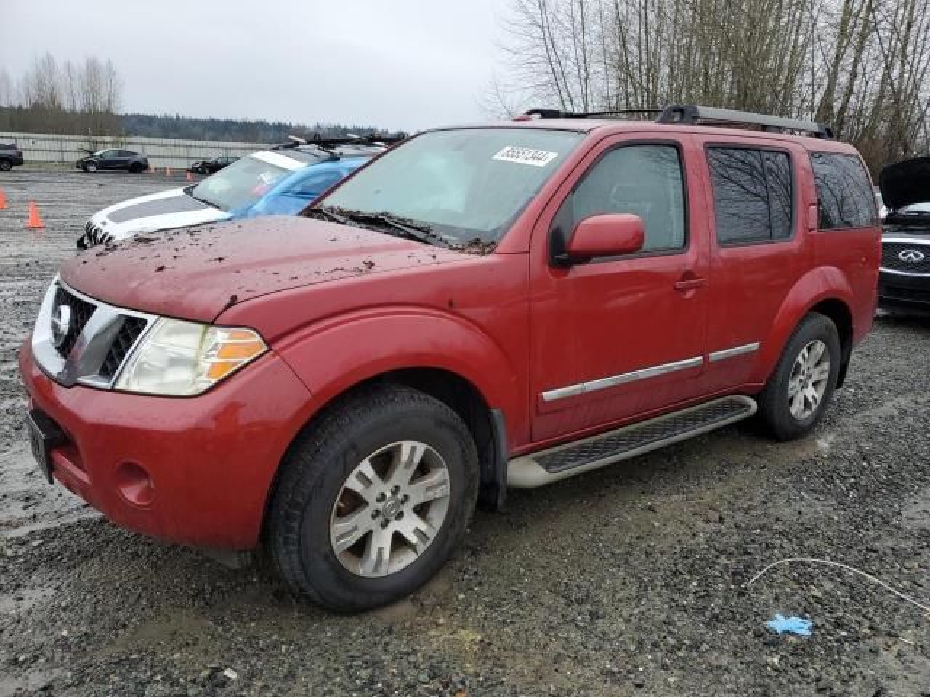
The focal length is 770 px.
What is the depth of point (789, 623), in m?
2.88
